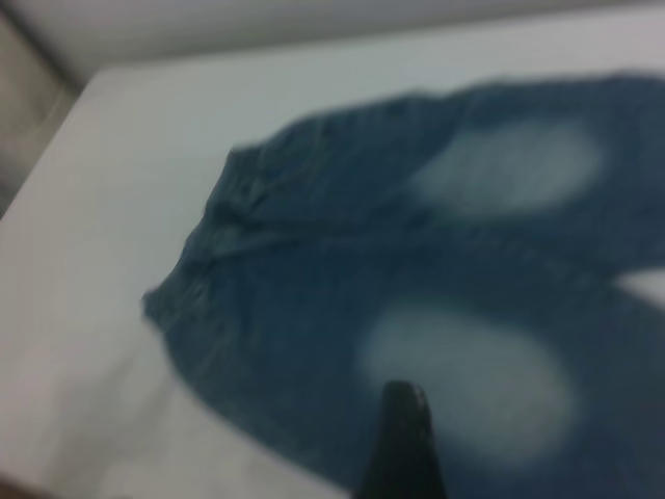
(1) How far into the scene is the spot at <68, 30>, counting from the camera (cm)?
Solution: I'd estimate 101.9 cm.
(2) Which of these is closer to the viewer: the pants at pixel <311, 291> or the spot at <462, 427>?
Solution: the spot at <462, 427>
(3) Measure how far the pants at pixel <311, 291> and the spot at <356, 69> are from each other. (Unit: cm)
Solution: I'd say 31.7 cm.
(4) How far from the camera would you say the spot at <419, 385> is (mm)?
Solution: 500 mm from the camera.
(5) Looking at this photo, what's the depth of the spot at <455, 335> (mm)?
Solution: Estimated at 508 mm.
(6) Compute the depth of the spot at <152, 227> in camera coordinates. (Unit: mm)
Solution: Estimated at 752 mm.
